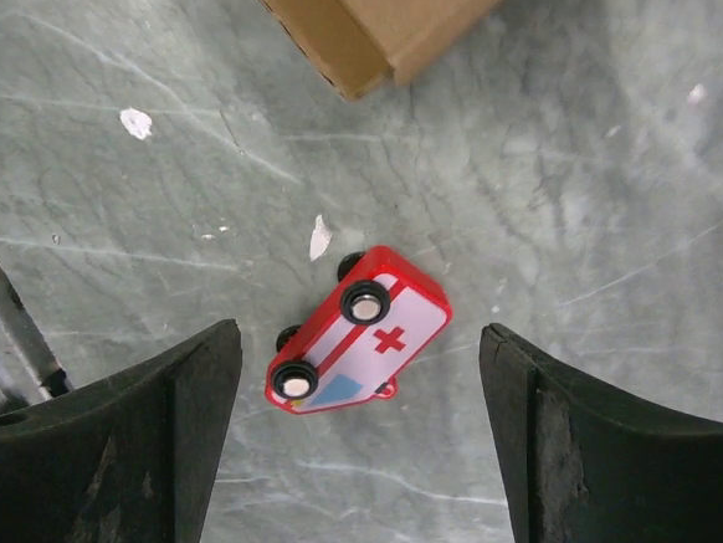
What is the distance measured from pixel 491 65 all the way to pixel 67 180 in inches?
5.81

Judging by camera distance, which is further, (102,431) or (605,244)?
(605,244)

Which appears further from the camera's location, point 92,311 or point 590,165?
point 92,311

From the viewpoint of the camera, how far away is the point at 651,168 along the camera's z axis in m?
0.16

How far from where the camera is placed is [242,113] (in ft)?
0.53

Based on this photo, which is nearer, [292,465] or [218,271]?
[218,271]

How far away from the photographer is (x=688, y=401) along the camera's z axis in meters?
0.19

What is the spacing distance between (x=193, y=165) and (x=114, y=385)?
0.09 metres

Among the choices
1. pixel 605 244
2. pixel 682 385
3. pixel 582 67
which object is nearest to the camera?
pixel 582 67

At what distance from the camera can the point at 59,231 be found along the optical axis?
0.18 metres

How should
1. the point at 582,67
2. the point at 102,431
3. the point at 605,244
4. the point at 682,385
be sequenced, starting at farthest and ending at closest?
the point at 682,385 > the point at 605,244 > the point at 582,67 > the point at 102,431

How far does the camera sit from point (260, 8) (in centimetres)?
14.8

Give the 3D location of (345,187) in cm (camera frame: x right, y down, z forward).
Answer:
(-0.5, -2.9, 16.7)

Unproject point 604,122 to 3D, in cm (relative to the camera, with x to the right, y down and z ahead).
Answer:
(7.9, -4.8, 15.5)

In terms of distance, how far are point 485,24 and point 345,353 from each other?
11.4 centimetres

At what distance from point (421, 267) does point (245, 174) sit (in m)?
0.07

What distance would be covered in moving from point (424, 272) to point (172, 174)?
0.09 metres

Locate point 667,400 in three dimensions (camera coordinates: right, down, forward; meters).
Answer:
(0.126, 0.053, 0.194)

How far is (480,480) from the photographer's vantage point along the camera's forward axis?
0.705ft

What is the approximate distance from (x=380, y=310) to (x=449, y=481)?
0.343 feet

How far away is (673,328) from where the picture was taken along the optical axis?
182mm

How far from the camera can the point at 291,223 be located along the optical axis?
0.17 m

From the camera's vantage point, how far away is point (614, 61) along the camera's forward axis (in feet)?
0.48
